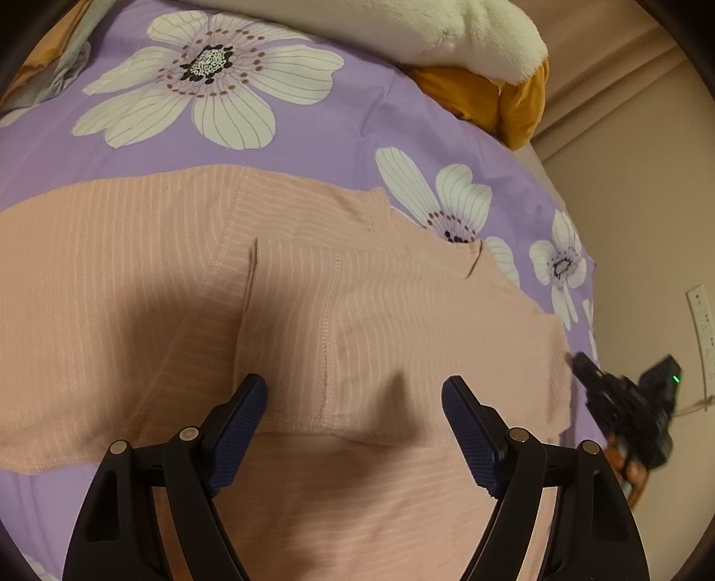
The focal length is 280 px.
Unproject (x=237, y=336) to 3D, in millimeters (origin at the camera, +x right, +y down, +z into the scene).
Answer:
(-53, 13, 115)

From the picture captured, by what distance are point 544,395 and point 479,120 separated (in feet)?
1.121

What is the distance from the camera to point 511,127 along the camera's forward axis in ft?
0.971

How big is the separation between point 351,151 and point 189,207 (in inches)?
5.72

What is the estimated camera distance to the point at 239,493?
89mm

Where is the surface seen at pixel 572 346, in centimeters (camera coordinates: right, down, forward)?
(37.0, 6.7, 36.2)

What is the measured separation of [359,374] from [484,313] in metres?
0.144

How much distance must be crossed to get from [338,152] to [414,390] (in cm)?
18.8

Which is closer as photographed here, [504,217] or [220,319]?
[220,319]

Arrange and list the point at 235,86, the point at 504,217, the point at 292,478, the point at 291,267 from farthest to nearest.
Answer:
the point at 504,217 → the point at 235,86 → the point at 291,267 → the point at 292,478

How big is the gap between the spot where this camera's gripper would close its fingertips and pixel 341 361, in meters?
0.014

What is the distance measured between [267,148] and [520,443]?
0.707 ft

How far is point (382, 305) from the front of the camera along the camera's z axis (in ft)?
0.555

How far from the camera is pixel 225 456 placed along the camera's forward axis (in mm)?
66

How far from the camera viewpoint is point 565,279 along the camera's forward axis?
435mm

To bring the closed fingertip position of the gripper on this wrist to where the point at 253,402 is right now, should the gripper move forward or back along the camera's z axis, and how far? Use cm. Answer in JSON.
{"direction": "back", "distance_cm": 3.8}

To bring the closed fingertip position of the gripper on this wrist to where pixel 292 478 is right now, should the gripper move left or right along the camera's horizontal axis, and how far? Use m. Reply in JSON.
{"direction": "left", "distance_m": 0.028}

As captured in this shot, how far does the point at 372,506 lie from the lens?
0.371 ft

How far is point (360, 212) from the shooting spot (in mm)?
183

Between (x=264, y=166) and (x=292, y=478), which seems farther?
(x=264, y=166)

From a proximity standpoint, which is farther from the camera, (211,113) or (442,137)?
(442,137)

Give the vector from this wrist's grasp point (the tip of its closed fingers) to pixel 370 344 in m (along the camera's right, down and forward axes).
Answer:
(0.008, -0.014, 0.024)

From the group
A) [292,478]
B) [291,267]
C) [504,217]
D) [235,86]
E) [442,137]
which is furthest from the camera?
[504,217]

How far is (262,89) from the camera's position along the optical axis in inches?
6.95

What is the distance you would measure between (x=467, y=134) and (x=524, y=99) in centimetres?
9.2

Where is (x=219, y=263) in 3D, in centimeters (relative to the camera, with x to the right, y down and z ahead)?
(-6.8, -2.2, 12.3)

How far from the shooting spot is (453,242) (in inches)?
9.57
